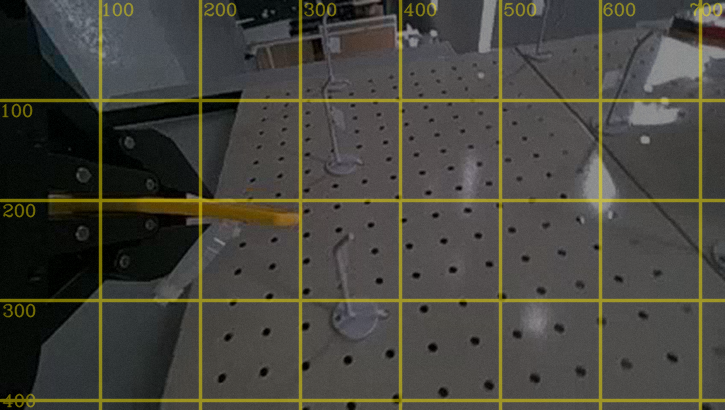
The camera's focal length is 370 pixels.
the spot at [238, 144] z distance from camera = 437mm
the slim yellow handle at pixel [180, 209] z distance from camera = 109mm
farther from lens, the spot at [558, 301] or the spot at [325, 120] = the spot at [325, 120]
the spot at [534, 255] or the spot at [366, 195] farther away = the spot at [366, 195]
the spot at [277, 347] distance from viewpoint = 259mm
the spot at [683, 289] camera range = 256mm
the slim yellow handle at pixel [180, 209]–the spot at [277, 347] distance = 180mm
